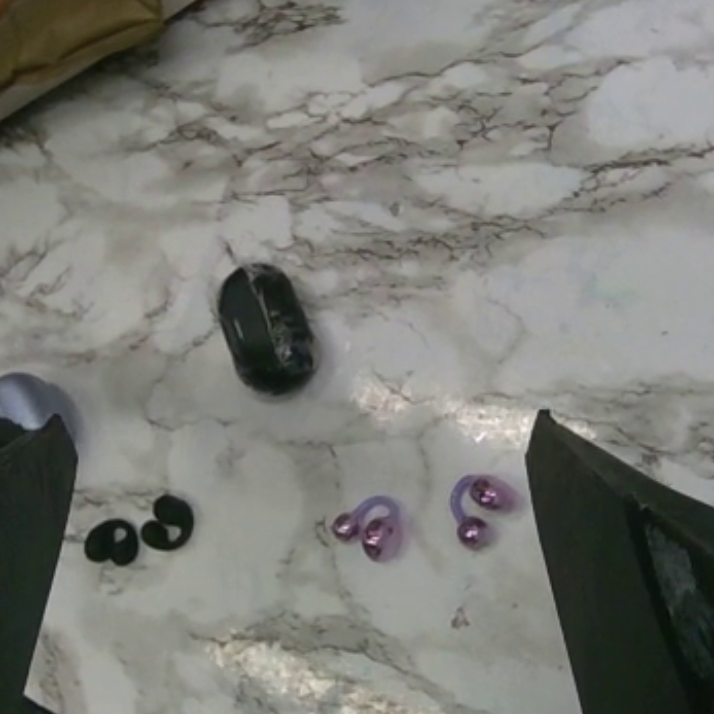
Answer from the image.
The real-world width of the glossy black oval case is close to 0.038 meters.
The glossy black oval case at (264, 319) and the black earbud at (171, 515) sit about 0.102 meters from each other.
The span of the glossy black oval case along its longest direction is 0.063 meters.
